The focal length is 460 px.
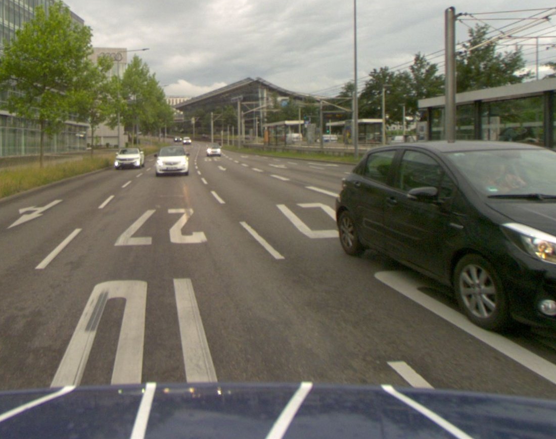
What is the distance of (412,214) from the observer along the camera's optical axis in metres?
4.92

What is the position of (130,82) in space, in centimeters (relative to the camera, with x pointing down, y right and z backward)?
(-1508, -1627, -4763)

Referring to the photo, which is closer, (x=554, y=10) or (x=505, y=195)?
(x=505, y=195)

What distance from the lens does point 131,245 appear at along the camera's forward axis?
7.76m

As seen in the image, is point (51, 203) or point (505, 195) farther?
point (51, 203)

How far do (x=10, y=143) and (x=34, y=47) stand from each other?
22.8 metres

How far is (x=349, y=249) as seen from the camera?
6690mm

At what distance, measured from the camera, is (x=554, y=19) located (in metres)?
23.8

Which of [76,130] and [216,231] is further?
[76,130]

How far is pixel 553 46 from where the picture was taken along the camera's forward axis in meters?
24.1

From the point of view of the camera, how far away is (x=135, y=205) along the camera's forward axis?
41.2 feet

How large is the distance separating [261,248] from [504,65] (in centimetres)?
5990

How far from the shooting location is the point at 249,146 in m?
69.8

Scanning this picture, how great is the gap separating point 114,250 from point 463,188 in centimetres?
496

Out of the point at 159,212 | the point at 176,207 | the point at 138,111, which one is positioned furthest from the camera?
the point at 138,111

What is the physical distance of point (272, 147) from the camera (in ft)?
188

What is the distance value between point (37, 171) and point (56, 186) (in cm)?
281

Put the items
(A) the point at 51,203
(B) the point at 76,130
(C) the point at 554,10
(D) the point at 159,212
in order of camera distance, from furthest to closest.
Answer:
(B) the point at 76,130
(C) the point at 554,10
(A) the point at 51,203
(D) the point at 159,212

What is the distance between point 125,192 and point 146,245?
8893mm

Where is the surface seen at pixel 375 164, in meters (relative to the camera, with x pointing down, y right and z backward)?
(-0.71, 1.12, -6.20)

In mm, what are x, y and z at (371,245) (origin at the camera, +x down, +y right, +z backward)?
(274, 996, -6017)

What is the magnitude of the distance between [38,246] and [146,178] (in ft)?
50.3

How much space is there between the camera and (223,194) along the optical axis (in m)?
15.1
